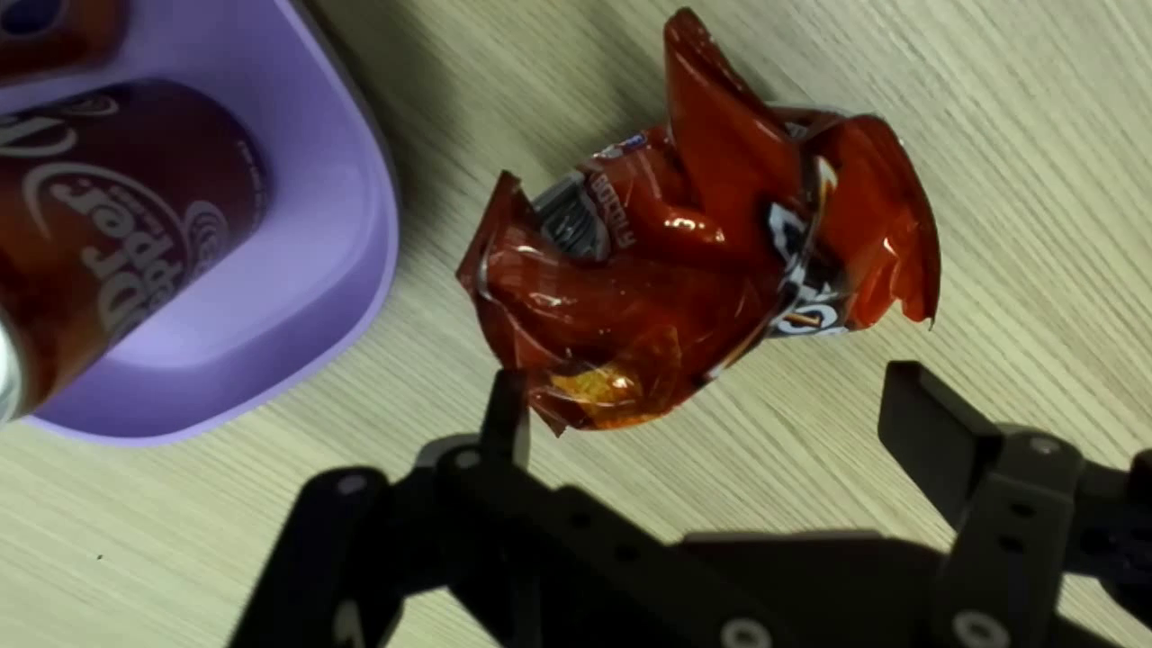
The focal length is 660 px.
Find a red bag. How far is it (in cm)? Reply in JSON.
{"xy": [630, 297], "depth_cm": 17.0}
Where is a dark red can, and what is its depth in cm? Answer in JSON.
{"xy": [117, 215], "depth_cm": 14.9}
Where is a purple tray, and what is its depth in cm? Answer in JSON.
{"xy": [297, 306], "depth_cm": 23.9}
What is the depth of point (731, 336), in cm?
16.3
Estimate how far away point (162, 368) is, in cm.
25.4
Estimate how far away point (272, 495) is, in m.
0.290
